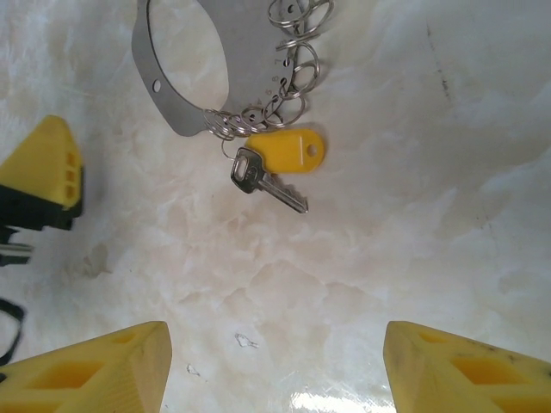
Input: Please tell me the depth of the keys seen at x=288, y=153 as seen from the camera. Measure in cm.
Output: 17.3 centimeters
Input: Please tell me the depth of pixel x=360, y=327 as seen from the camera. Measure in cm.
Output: 15.7 centimeters
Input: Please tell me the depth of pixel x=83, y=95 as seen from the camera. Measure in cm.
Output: 29.5 centimeters
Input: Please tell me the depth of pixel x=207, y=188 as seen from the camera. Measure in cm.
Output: 21.2 centimeters
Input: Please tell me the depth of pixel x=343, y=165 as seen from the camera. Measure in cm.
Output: 16.2 centimeters
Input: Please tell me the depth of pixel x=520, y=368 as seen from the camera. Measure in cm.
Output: 6.5 centimeters
